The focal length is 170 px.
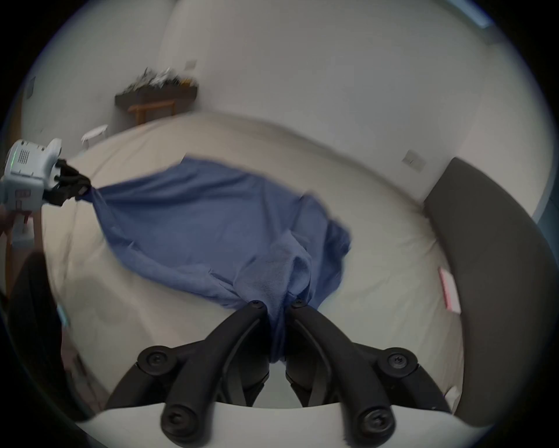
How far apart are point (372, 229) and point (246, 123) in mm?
1090

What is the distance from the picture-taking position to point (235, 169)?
0.503m

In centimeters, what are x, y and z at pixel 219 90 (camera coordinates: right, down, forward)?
(-54.6, -121.6, 111.6)

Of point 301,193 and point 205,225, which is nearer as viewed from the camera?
point 205,225

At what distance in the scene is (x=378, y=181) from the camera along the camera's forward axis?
0.926 metres

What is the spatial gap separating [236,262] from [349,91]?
1.225 meters

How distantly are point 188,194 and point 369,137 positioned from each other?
1.163m

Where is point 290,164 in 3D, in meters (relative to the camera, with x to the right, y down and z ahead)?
(0.048, -0.267, 0.703)

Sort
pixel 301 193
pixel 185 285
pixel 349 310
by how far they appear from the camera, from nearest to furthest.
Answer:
pixel 185 285, pixel 349 310, pixel 301 193

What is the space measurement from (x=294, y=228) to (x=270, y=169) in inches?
12.82

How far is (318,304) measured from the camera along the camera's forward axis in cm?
28.3

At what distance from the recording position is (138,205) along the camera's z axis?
28.7 cm

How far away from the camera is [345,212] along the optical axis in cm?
54.2

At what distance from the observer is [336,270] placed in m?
0.339

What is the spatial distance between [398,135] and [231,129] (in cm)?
111.8

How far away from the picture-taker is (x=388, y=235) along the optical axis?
1.720 feet

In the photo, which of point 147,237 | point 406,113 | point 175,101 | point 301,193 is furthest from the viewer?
point 175,101

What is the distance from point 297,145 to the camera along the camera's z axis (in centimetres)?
93.0

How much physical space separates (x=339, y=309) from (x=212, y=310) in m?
0.238

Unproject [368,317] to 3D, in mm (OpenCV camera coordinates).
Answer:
(192, 201, 288)

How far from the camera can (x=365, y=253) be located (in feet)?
1.385

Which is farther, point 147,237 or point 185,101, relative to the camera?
point 185,101
